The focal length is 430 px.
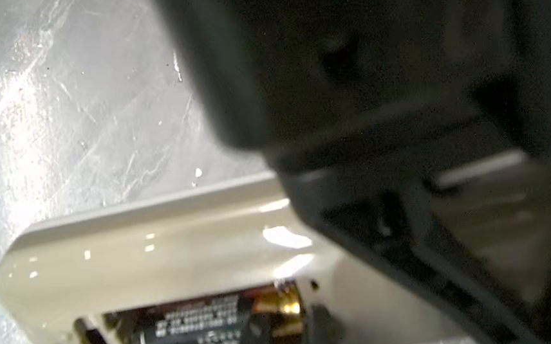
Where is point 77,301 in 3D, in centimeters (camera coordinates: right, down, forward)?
(-4.3, 2.6, 10.3)

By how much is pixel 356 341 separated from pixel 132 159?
19.4 centimetres

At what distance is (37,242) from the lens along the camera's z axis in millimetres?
104

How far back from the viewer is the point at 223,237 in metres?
0.092

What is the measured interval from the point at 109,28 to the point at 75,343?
0.628 ft

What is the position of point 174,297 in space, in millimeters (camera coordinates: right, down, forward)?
(-21, 24, 100)

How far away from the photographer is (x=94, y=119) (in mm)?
256

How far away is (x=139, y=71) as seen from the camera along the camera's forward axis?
0.841 ft

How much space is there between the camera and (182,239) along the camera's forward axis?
9.4 centimetres

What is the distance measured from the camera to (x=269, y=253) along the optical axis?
0.091 meters

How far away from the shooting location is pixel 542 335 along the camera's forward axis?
88 mm

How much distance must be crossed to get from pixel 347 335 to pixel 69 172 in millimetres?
208

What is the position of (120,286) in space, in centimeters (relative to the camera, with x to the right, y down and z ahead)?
(-3.3, 2.2, 10.0)

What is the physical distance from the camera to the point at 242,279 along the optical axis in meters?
0.094

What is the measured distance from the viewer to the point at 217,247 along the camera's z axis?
9.3 centimetres
